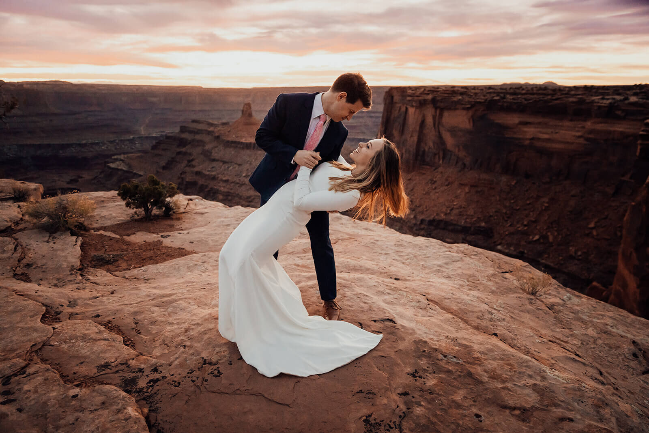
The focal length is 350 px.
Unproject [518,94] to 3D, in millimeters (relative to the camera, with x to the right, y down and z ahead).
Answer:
(10563, -6645, 19141)

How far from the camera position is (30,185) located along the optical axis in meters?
7.49

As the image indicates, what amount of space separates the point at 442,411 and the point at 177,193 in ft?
24.2

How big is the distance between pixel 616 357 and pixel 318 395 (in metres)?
2.96

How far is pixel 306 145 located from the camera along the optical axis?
275cm

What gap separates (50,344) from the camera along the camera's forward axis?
91.4 inches

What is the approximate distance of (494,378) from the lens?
219 cm

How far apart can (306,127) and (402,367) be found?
184 centimetres

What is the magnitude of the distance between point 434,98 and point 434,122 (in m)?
1.56

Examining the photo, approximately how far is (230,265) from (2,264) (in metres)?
3.37

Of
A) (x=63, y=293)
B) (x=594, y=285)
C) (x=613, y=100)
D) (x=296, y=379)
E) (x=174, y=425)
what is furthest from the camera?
(x=613, y=100)

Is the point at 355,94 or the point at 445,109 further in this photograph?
the point at 445,109

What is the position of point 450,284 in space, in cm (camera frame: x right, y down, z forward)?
(145, 78, 405)

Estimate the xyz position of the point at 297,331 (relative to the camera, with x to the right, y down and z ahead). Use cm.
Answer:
(-19, 78, 240)

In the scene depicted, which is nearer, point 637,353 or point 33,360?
point 33,360

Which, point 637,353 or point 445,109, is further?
point 445,109

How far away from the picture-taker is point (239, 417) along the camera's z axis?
183 cm

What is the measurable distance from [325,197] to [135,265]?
3.37m

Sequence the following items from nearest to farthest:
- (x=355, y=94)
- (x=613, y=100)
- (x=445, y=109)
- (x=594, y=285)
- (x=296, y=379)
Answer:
(x=296, y=379)
(x=355, y=94)
(x=594, y=285)
(x=613, y=100)
(x=445, y=109)

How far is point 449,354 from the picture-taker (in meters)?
2.40

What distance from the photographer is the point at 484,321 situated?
3158mm

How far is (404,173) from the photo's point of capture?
2498cm

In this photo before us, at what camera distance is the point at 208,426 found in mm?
1774
